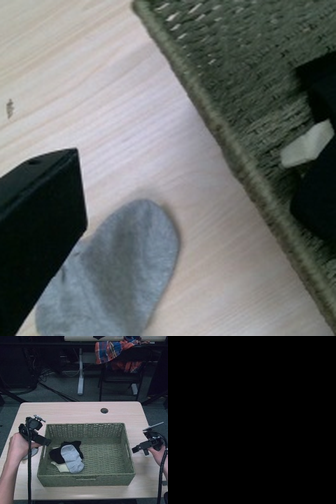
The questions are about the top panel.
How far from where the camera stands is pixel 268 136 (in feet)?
0.787

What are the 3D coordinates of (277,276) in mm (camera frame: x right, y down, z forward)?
(76, 75, 233)

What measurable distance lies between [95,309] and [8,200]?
0.604 feet

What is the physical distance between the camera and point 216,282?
0.244 metres

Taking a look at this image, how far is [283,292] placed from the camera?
0.230m

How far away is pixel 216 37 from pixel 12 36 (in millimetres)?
197

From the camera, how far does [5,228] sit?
70 mm

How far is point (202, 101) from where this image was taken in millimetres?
138

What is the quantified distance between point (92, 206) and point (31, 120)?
0.289 feet

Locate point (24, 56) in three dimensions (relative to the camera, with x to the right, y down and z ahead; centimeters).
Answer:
(-11.6, -9.2, 31.0)

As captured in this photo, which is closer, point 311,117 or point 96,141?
point 311,117

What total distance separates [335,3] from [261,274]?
0.203 m

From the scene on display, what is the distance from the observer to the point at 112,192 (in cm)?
27.3

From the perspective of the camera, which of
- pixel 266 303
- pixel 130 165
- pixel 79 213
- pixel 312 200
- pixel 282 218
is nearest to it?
pixel 79 213

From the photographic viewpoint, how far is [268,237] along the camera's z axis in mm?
238

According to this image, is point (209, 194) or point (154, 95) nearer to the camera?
point (209, 194)

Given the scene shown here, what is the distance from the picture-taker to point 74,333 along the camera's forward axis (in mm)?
258

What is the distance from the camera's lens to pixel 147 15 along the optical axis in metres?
0.150

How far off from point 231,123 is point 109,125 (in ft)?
0.314

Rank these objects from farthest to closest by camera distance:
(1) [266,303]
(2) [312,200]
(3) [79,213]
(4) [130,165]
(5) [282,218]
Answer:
1. (4) [130,165]
2. (1) [266,303]
3. (2) [312,200]
4. (5) [282,218]
5. (3) [79,213]

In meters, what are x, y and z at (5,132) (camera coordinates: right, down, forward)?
(-0.128, -0.029, 0.305)

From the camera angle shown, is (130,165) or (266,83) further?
(130,165)

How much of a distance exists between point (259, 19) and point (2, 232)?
0.196m
